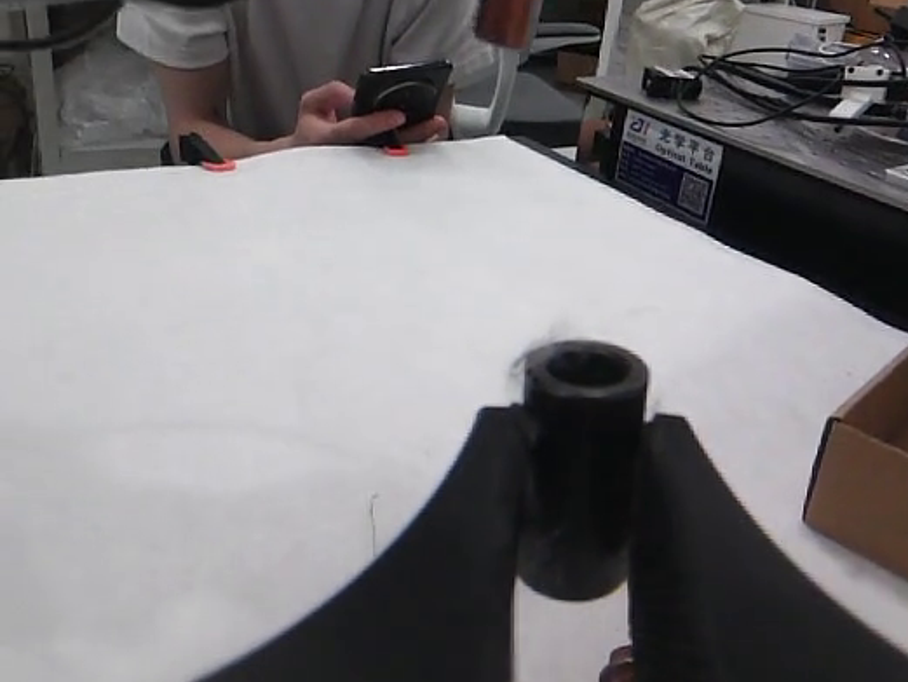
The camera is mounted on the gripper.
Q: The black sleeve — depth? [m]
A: 0.112 meters, roughly.
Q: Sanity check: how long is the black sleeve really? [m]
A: 0.036 meters end to end.
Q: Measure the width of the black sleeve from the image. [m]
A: Close to 0.014 meters.
